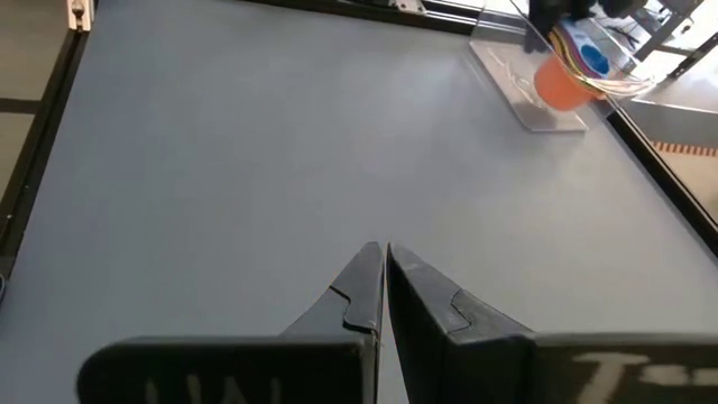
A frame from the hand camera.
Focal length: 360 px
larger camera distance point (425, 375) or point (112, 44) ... point (112, 44)
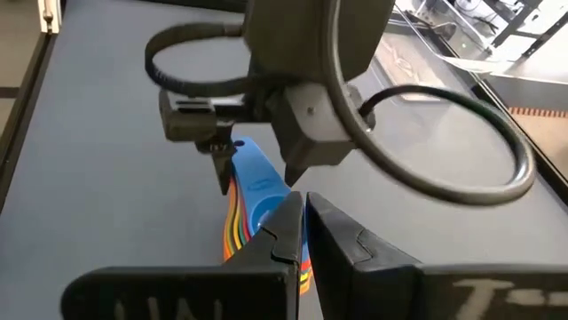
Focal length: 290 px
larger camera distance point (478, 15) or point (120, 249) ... point (478, 15)
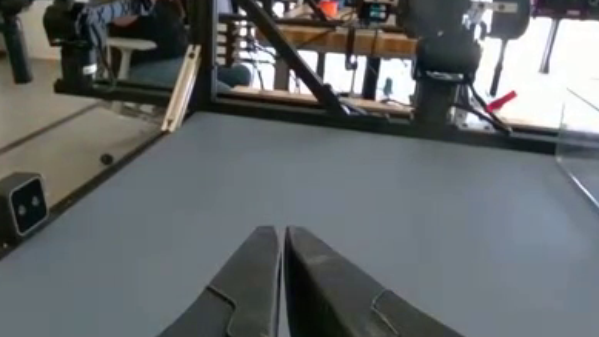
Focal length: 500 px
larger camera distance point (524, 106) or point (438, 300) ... point (524, 106)
